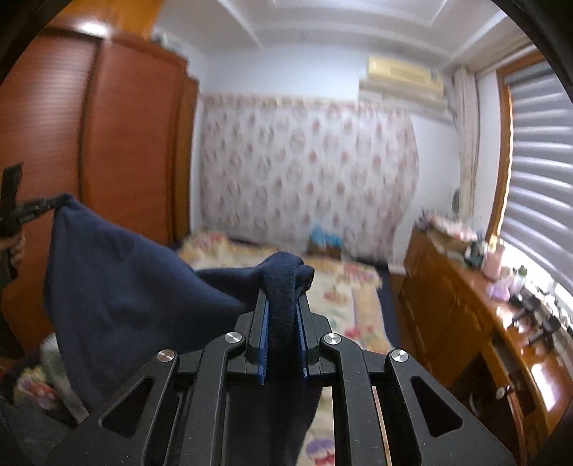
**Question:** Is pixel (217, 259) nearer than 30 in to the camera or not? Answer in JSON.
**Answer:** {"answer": false}

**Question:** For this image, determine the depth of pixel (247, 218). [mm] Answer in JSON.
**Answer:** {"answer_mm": 2392}

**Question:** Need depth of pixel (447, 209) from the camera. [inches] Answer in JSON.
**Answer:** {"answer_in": 71.2}

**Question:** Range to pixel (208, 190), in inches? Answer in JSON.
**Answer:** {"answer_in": 94.5}

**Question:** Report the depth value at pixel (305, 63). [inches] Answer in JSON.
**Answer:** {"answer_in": 67.5}

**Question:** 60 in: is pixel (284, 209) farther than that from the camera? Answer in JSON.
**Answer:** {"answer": true}

